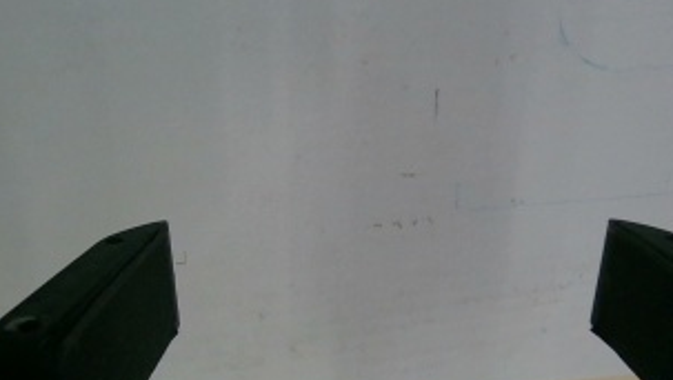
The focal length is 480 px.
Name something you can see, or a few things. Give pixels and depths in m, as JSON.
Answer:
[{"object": "bare sheet", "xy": [372, 172], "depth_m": 0.252}]

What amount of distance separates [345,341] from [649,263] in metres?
0.212

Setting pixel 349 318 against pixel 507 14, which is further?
pixel 349 318

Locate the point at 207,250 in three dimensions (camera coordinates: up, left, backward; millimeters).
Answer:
(-32, 68, -252)

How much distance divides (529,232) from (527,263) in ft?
0.062

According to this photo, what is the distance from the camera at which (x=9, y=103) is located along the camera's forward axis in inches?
8.84

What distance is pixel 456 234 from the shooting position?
266 mm

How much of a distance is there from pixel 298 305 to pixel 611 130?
0.643ft

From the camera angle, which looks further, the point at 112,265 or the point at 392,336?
the point at 392,336

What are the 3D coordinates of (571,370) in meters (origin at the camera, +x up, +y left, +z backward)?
(-0.114, -0.149, -0.297)

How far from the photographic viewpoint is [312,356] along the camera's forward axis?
27.5cm

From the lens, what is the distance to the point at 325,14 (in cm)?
23.0

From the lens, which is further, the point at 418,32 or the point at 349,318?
the point at 349,318

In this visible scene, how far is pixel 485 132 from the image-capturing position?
25.3 centimetres

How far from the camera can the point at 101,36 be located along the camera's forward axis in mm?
222

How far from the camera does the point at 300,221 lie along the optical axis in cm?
25.4

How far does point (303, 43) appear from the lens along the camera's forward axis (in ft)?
0.761

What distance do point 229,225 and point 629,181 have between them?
0.223 meters
